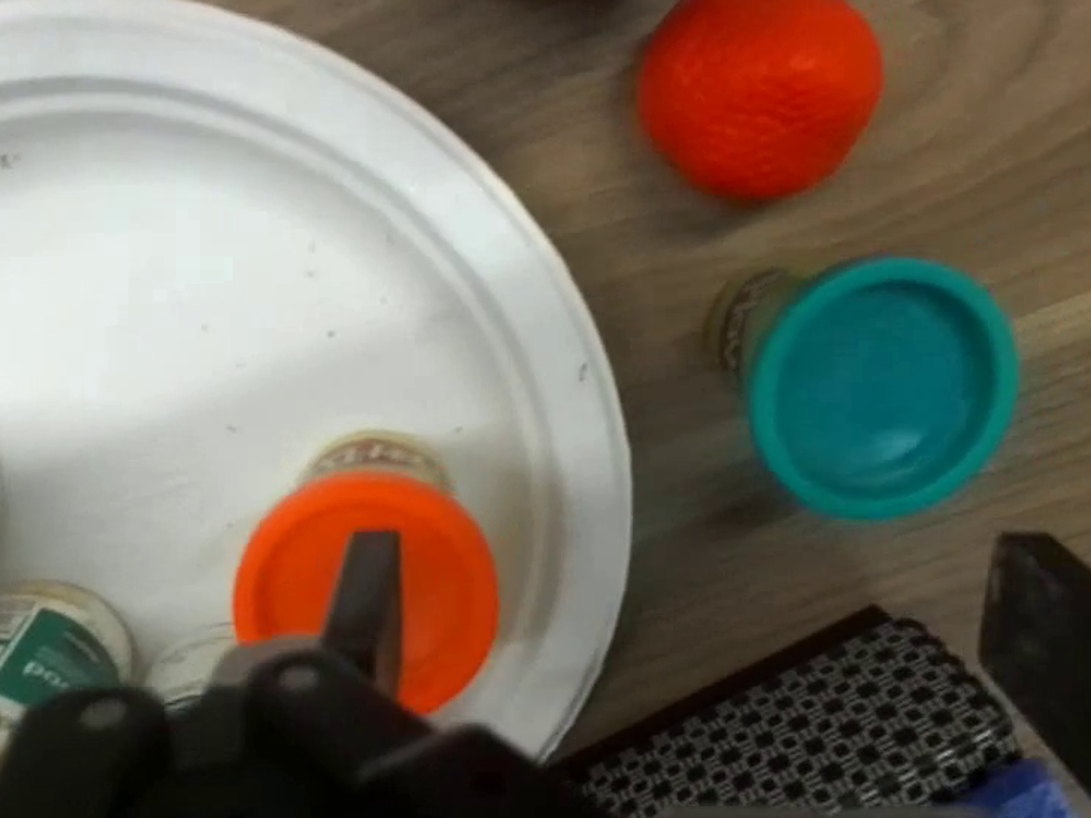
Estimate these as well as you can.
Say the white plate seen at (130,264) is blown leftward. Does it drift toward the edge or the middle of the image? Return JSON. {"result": "the edge"}
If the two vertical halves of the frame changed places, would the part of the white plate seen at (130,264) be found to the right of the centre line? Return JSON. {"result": "yes"}
